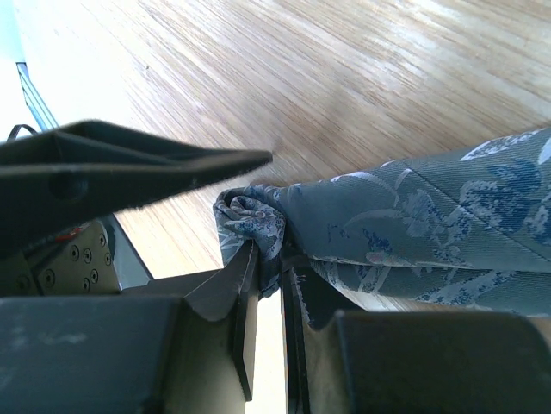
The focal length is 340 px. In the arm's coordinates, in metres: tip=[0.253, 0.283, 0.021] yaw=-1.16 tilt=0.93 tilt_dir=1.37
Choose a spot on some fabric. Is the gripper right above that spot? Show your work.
Fabric: pixel (446, 228)
Where the gripper would land: (289, 239)
Offset right in the picture ≈ 0.070 m
Offset up in the picture ≈ 0.035 m
Picture right, in the arm's axes = (cos(yaw), sin(yaw)) = (cos(-1.16), sin(-1.16)) = (0.399, -0.917)
Picture up, in the arm's axes = (-sin(yaw), cos(yaw)) = (0.917, 0.399)
Move = offset right × picture right + offset up × picture up = 0.070 × (0.399, -0.917) + 0.035 × (0.917, 0.399) = (0.060, -0.050) m
New position = tip + move = (0.253, 0.283) + (0.060, -0.050) = (0.313, 0.233) m
Distance to move = √(0.060² + (-0.050)²) = 0.078 m
Lined up (within 0.02 m)? 0.078 ≥ 0.02, so no
